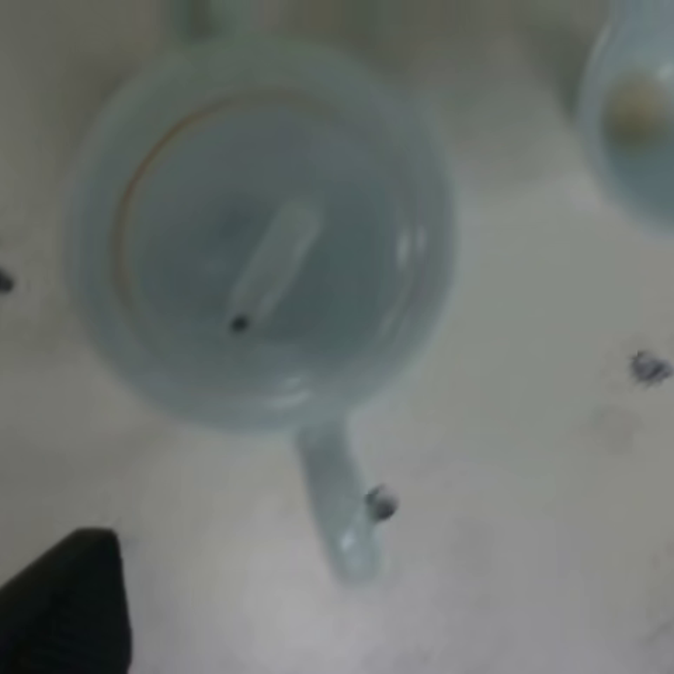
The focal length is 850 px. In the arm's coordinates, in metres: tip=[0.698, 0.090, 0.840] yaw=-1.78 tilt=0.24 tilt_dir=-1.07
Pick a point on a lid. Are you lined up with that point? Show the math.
Lid: pixel (270, 253)
Where the gripper would land: (339, 367)
Gap right in the picture ~ -0.019 m
Gap up in the picture ~ 0.041 m
Picture right, in the arm's axes = (cos(yaw), sin(yaw)) = (cos(-1.78), sin(-1.78)) = (-0.208, -0.978)
Picture up, in the arm's axes = (-sin(yaw), cos(yaw)) = (0.978, -0.208)
Move = gap right * picture right + gap up * picture up = -0.019 * (-0.208, -0.978) + 0.041 * (0.978, -0.208) = (0.044, 0.010) m
Goal = tip + move = (0.698, 0.090) + (0.044, 0.010) = (0.742, 0.100) m
Distance to move = sqrt(0.044**2 + 0.010**2) = 0.045 m
Lined up (within 0.02 m)? 0.045 >= 0.02, so no
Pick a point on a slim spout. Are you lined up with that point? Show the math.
Slim spout: pixel (341, 513)
Where the gripper would land: (339, 367)
Gap right in the picture ~ -0.007 m
Gap up in the picture ~ -0.009 m
Picture right, in the arm's axes = (cos(yaw), sin(yaw)) = (cos(-1.78), sin(-1.78)) = (-0.208, -0.978)
Picture up, in the arm's axes = (-sin(yaw), cos(yaw)) = (0.978, -0.208)
Move = gap right * picture right + gap up * picture up = -0.007 * (-0.208, -0.978) + (-0.009) * (0.978, -0.208) = (-0.007, 0.009) m
Goal = tip + move = (0.698, 0.090) + (-0.007, 0.009) = (0.691, 0.099) m
Distance to move = sqrt((-0.007)**2 + 0.009**2) = 0.011 m
Lined up (within 0.02 m)? 0.011 < 0.02, so yes
